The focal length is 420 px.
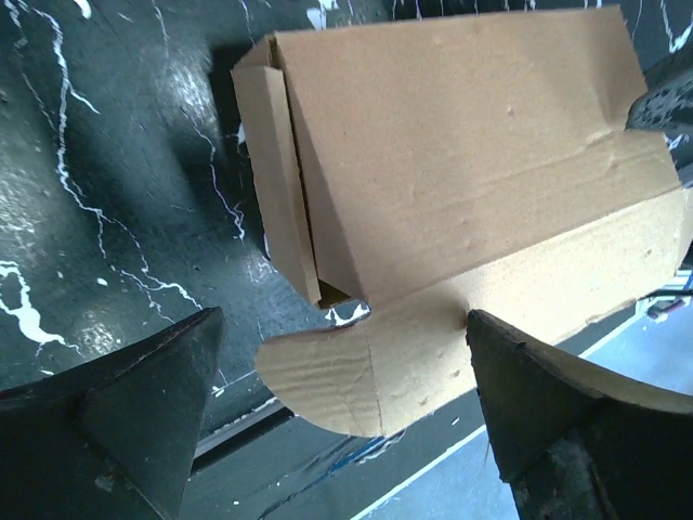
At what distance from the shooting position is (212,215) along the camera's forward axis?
0.629 ft

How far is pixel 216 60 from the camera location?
17.0 cm

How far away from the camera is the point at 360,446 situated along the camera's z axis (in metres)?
0.29

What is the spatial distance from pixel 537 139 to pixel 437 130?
0.05m

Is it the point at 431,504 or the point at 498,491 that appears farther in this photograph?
the point at 498,491

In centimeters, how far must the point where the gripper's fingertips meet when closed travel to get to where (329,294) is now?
2.7

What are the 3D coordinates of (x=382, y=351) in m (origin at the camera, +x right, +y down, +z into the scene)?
(0.011, 0.028, 0.136)

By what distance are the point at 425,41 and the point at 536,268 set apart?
0.09 m

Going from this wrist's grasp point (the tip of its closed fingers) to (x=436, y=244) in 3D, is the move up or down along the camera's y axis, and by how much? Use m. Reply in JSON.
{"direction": "up", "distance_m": 0.026}

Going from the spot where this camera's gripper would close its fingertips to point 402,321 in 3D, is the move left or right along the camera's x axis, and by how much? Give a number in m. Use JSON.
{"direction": "right", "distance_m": 0.019}

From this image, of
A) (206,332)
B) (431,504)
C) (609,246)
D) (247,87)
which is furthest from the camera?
(431,504)

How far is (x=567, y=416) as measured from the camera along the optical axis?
81 mm

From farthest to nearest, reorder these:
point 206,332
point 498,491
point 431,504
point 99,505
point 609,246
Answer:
point 498,491 → point 431,504 → point 609,246 → point 206,332 → point 99,505

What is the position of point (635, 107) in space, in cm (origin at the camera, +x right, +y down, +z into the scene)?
(11.8, -6.4, 17.2)

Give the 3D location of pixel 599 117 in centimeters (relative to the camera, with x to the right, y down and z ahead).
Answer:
(10.9, -6.4, 18.2)

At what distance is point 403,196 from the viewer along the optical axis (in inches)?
5.56

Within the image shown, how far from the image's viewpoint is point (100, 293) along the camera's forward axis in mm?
180

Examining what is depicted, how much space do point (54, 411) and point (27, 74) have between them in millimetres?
135

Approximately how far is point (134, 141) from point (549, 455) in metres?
0.17

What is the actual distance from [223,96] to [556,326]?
169 millimetres

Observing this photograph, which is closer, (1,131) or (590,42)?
(1,131)

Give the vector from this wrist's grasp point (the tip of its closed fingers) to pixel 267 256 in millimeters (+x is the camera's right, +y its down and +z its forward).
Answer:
(-38, -23, 63)

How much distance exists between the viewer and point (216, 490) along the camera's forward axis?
0.25 m

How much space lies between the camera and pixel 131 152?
167 millimetres

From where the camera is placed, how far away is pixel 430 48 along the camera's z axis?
0.505 feet

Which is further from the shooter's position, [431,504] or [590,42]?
[431,504]
